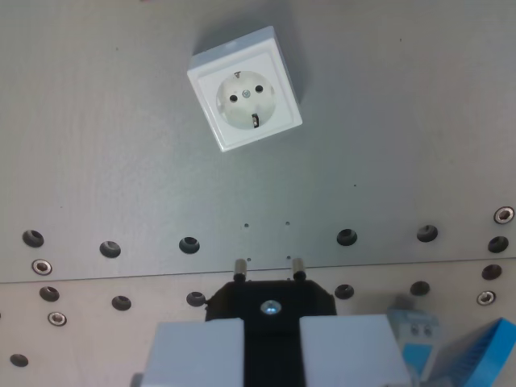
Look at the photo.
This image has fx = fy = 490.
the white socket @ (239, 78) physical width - 59 mm.
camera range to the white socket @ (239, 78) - 324 mm.
